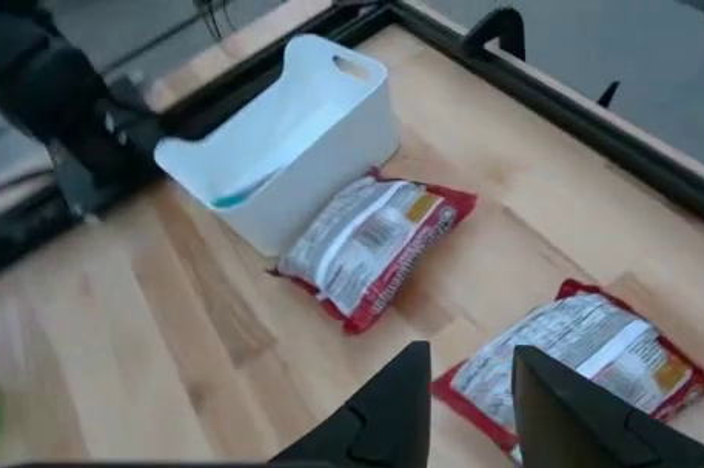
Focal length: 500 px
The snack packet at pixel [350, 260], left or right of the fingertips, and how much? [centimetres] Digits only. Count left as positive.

7.0

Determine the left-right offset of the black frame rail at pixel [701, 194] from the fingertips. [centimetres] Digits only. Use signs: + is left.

-20.1

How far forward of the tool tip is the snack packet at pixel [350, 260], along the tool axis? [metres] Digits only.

0.274

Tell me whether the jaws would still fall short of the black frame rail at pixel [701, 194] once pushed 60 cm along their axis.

No

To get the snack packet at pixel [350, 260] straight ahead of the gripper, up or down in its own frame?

down

